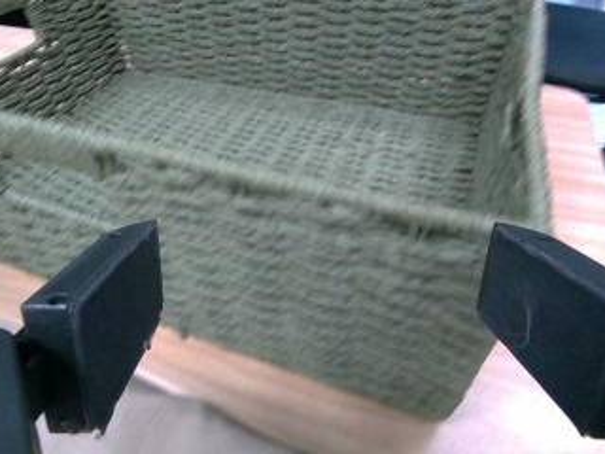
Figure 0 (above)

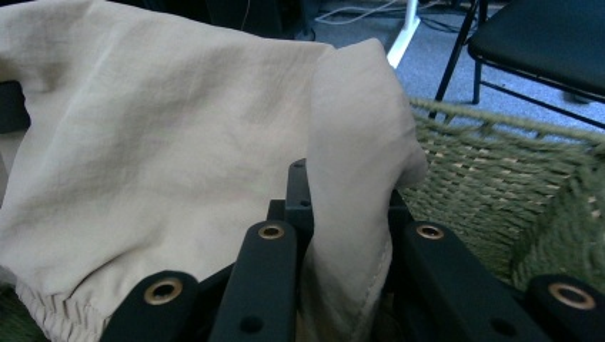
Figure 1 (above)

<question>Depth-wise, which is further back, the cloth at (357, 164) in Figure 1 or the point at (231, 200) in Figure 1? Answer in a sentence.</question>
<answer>The point at (231, 200) in Figure 1 is further away.</answer>
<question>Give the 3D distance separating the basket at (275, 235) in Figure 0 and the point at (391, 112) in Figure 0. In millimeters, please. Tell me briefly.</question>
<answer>Roughly 264 mm in a straight line.</answer>
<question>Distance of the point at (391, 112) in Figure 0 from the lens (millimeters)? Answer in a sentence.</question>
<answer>I'd say 368 mm.</answer>
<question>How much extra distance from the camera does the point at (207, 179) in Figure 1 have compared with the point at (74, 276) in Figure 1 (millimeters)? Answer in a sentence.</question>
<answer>I'd say 29 mm.</answer>
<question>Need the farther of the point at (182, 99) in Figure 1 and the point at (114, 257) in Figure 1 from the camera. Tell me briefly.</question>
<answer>The point at (182, 99) in Figure 1, I'd say.</answer>
